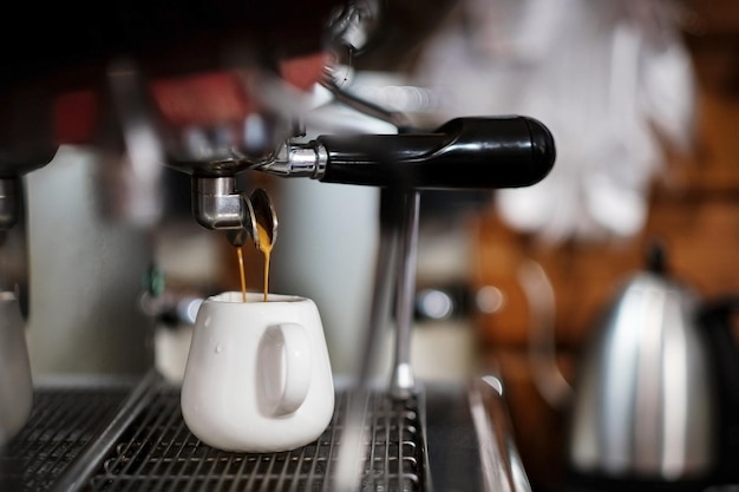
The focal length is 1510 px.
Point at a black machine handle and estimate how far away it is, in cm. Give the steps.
Pixel: (446, 156)
Edges: (326, 163), (555, 151)
Span in the image = √((555 − 326)² + (163 − 151)²) = 229 px
Real span ≈ 11.5 cm
Distance from the camera = focal length × real span / span in the image = 1510 × 11.5 / 229 = 75.8 cm
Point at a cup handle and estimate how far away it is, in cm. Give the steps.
Pixel: (287, 367)
Edges: (285, 414), (289, 323)
Span in the image = √((289 − 285)² + (414 − 323)²) = 91 px
Real span ≈ 4.3 cm
Distance from the camera = focal length × real span / span in the image = 1510 × 4.3 / 91 = 71.4 cm
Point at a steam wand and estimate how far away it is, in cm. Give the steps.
Pixel: (406, 296)
Edges: (401, 398), (411, 190)
Span in the image = √((411 − 401)² + (398 − 190)²) = 208 px
Real span ≈ 12.4 cm
Distance from the camera = focal length × real span / span in the image = 1510 × 12.4 / 208 = 90.0 cm
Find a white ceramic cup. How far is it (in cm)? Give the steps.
Pixel: (257, 373)
Edges: (255, 451), (260, 294)
Span in the image = √((260 − 255)² + (451 − 294)²) = 157 px
Real span ≈ 7.7 cm
Distance from the camera = focal length × real span / span in the image = 1510 × 7.7 / 157 = 74.1 cm
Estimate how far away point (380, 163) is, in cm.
74.3
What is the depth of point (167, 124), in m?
0.595
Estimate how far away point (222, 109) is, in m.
0.597
